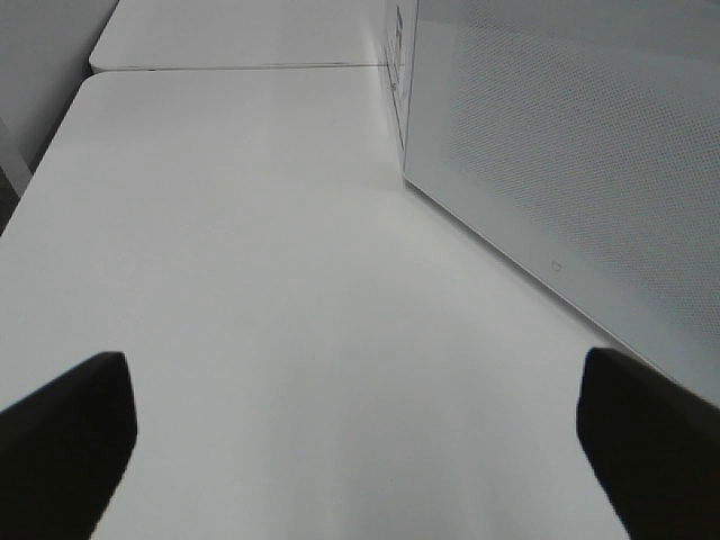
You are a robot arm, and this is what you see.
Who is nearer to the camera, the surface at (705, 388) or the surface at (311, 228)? surface at (705, 388)
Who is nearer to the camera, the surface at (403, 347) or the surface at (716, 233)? surface at (716, 233)
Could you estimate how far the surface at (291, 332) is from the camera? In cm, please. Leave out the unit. 42.4
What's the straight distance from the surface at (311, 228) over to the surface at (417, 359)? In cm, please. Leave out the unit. 16.2
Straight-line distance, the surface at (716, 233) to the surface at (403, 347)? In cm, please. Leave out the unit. 21.1
